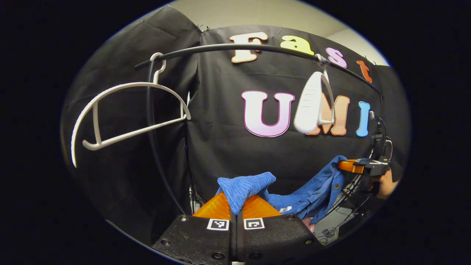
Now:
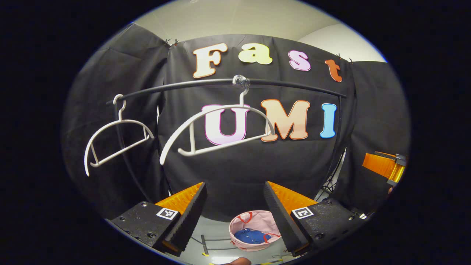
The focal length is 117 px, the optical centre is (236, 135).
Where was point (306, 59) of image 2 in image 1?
[341, 57]
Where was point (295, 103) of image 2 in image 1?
[338, 98]
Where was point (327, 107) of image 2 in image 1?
[363, 105]
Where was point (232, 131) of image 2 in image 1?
[274, 121]
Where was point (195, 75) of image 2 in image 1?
[233, 59]
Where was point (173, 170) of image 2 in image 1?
[201, 162]
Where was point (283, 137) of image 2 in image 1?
[325, 131]
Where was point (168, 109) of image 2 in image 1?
[202, 93]
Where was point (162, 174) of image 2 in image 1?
[186, 166]
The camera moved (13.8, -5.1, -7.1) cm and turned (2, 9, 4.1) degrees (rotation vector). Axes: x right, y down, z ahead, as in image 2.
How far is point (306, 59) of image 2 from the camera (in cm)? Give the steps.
Same point in image 1: (341, 57)
Lens distortion: too large to triangulate
Estimated depth ≈ 59.9 cm
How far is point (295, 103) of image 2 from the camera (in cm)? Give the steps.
Same point in image 1: (338, 98)
Lens distortion: too large to triangulate
Estimated depth ≈ 67.7 cm
